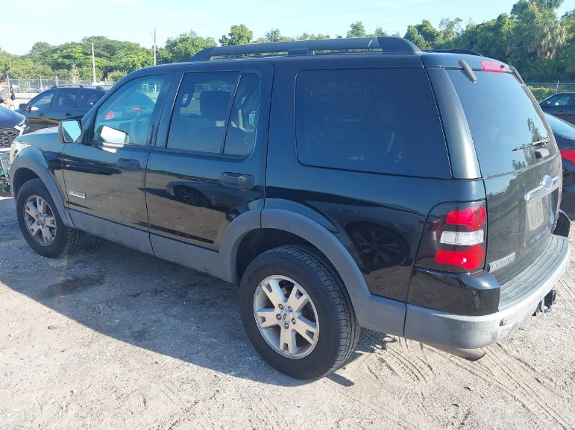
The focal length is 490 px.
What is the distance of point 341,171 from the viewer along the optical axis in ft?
8.99

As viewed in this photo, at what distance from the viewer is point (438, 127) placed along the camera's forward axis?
2442 mm

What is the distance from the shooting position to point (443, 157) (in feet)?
7.92

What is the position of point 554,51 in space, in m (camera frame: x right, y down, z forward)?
(29.98, -18.42, 55.52)

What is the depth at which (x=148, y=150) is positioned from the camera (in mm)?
3820

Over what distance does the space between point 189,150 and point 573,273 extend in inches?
153

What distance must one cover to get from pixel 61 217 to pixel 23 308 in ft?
3.35

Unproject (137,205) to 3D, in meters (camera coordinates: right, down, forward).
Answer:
(-1.19, -0.08, 3.92)

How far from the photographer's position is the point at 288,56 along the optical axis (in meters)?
3.19

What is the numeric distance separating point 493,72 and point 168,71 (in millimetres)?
2361

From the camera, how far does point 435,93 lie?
248 centimetres

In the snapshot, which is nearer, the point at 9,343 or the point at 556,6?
the point at 9,343

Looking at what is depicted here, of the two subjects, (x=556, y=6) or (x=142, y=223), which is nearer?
(x=142, y=223)

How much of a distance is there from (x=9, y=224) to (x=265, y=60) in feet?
15.6

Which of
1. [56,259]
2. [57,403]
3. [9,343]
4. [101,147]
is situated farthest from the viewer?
[56,259]

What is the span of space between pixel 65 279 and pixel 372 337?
2881 mm

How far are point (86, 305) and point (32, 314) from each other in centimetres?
40

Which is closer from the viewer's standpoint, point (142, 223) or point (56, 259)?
point (142, 223)

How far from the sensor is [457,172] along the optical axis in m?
2.38

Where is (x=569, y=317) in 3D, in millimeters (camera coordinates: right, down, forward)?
(2263, 820, 3980)

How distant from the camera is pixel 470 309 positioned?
2.44m

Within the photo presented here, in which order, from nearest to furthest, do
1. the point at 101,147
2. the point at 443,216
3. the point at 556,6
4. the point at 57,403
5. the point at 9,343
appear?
the point at 443,216 → the point at 57,403 → the point at 9,343 → the point at 101,147 → the point at 556,6

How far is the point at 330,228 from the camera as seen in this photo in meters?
2.77
